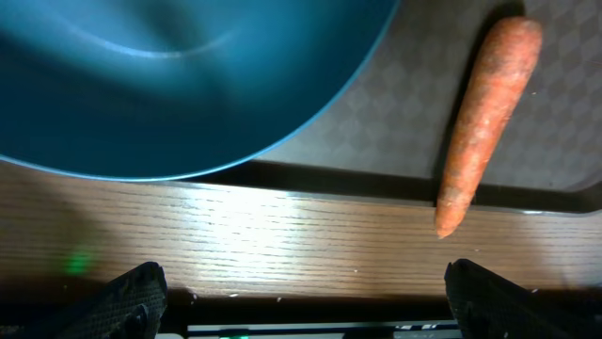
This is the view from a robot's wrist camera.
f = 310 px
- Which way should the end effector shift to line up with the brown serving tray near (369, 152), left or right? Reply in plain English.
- Right, judging by the image.
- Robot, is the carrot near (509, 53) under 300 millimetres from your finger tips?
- Yes
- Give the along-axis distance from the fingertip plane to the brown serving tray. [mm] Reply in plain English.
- About 114 millimetres, forward only.
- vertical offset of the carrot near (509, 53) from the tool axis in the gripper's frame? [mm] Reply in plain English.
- Shift 58 millimetres up.
